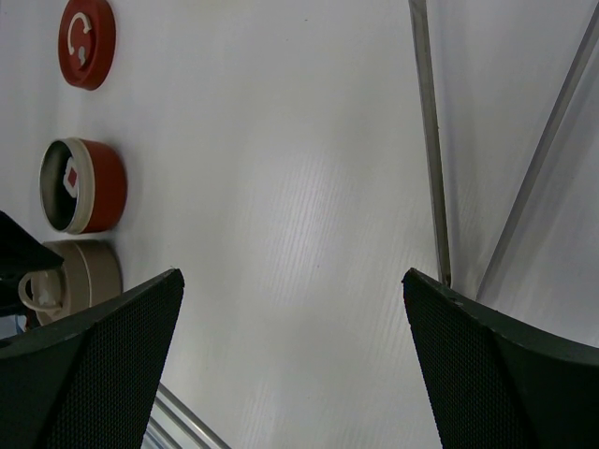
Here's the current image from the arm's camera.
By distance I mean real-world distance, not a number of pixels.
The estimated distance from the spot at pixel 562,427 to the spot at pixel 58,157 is 21 inches.
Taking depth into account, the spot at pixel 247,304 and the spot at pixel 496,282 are 8 inches apart.
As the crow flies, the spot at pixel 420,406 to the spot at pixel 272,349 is 5 inches.
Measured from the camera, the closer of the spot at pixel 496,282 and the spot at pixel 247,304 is the spot at pixel 496,282.
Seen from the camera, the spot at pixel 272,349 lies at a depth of 12 inches.
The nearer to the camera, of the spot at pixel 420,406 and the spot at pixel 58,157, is the spot at pixel 420,406.
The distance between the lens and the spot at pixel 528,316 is 8 inches.
